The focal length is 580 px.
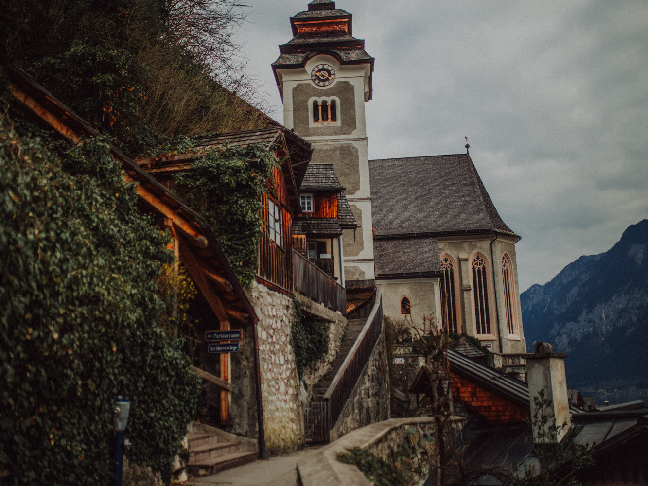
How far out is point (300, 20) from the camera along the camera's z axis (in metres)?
33.3

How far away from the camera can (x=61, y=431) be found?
4801 millimetres

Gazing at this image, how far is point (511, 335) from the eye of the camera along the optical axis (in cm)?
3383

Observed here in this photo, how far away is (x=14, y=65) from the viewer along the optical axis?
675 cm

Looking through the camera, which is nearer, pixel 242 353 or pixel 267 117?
pixel 242 353

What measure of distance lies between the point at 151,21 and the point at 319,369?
9.13 meters

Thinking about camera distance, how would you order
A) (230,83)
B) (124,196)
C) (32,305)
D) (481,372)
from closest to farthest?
1. (32,305)
2. (124,196)
3. (481,372)
4. (230,83)

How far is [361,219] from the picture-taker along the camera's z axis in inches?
1173

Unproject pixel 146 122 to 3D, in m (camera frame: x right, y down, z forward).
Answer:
(-3.75, -2.54, 12.11)

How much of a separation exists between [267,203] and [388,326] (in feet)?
46.6

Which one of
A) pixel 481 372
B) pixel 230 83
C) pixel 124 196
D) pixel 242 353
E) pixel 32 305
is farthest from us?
pixel 230 83

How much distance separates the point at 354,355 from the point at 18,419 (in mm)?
10702

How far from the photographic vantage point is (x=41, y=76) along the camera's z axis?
10377 millimetres

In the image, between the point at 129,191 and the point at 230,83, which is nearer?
the point at 129,191

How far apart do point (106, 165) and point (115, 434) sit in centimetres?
305

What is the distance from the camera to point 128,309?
5836 millimetres

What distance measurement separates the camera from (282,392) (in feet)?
36.7

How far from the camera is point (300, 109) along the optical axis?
31888 mm

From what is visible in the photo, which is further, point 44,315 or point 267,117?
point 267,117

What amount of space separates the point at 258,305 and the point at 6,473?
650cm

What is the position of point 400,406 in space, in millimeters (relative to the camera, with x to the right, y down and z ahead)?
(2751, 5900, 20850)

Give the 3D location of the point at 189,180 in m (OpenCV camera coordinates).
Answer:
(-2.41, -1.13, 10.33)

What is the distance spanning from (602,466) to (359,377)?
311 inches
